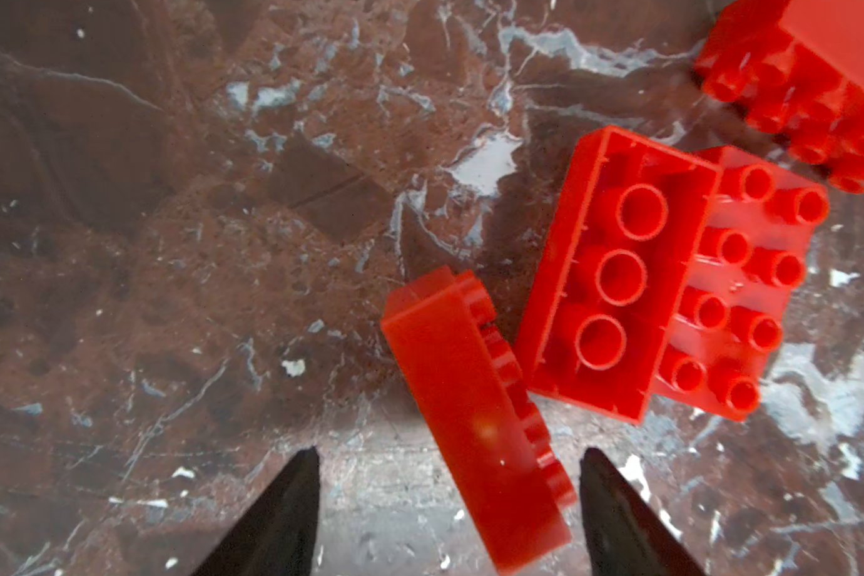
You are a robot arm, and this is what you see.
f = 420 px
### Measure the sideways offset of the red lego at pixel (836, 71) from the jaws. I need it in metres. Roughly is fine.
My estimate is 0.09 metres to the right.

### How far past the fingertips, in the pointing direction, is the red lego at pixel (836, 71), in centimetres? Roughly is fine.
4 centimetres from the fingertips.

